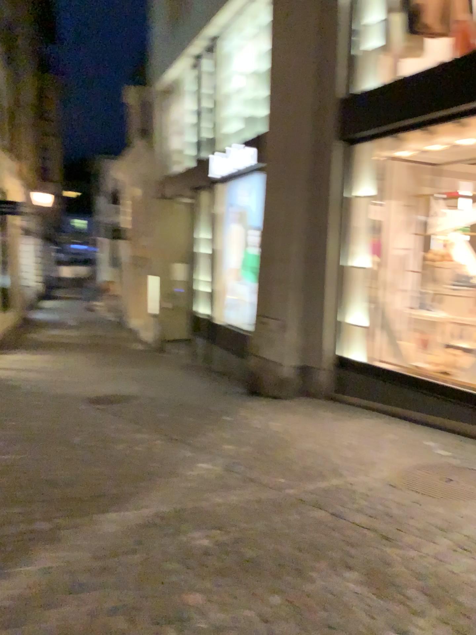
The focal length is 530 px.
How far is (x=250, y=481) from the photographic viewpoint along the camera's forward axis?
3.65 metres

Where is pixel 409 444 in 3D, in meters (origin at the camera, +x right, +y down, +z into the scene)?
(1.42, 1.10, 4.38)

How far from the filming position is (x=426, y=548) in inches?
107

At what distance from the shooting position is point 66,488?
11.5 feet

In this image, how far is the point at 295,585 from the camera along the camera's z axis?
7.65 feet

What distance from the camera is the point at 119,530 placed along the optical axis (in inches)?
113

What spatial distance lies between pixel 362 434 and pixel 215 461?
1.40m

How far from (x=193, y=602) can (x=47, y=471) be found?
2.04 metres

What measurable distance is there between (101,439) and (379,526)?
8.72 ft

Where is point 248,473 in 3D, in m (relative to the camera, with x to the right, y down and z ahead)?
(0.08, 1.17, 3.80)

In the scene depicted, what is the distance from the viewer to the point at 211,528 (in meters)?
2.90

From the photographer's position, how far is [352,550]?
2.66 metres

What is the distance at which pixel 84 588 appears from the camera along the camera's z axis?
2.29 meters

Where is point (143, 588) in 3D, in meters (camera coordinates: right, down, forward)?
(-0.41, 1.21, 2.30)

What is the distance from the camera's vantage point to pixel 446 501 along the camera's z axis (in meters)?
3.30
